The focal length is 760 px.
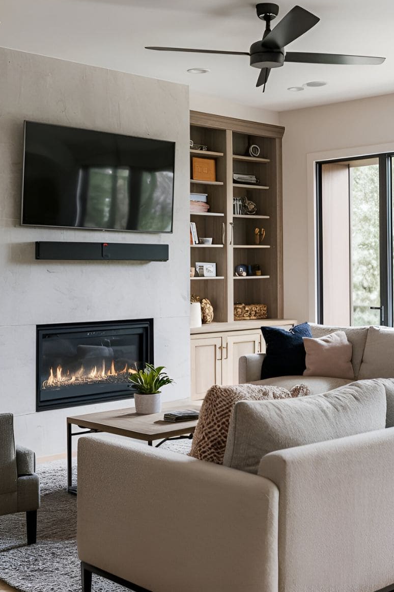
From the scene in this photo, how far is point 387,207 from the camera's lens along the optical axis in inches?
274

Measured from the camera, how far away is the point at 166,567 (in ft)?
8.28

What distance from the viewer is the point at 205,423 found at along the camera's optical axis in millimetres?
2644

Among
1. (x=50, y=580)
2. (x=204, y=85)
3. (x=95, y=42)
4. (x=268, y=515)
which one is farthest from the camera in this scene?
(x=204, y=85)

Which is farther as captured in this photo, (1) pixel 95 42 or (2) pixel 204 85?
(2) pixel 204 85

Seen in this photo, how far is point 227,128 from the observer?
7.14 m

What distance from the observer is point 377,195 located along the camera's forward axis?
23.2 feet

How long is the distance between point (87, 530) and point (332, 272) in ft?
16.4

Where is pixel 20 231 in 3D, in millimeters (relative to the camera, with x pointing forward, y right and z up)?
(5332, -1246, 452)

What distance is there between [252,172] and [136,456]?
18.4 feet

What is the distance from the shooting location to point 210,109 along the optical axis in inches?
274

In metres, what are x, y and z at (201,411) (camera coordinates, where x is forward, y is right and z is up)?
(2.67, 0.02, -0.40)

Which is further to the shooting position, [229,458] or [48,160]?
[48,160]

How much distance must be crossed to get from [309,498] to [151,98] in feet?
14.6

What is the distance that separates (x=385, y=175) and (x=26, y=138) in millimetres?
3366

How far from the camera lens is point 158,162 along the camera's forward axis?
20.2 feet

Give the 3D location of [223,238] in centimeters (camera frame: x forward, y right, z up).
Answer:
(724, 26, 55)

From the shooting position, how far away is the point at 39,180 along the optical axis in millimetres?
5363

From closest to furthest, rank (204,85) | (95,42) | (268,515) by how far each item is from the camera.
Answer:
1. (268,515)
2. (95,42)
3. (204,85)

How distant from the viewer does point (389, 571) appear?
2.66m

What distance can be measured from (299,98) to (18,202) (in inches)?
119

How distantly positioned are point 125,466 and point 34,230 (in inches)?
121

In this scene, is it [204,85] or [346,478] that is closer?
[346,478]
